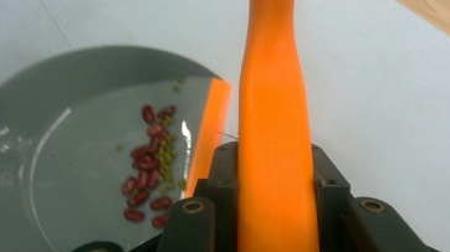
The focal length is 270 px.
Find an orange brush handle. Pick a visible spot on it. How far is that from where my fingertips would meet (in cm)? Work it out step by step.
Where the fingertips would meet: pixel (263, 164), depth ≈ 11.2 cm
Orange brush handle: pixel (277, 250), depth ≈ 7.2 cm
Forward = object depth − fingertip depth = 7.2 − 11.2 = -4.0 cm
Right of the fingertips ≈ 0.1 cm
Down from the fingertips ≈ 2.1 cm
Straight-line distance = √(forward² + right² + down²) = √((-4.0)² + 0.1² + 2.1²) = 4.5 cm
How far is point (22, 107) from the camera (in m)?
0.190
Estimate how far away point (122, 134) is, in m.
0.211
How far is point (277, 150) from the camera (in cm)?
8.4
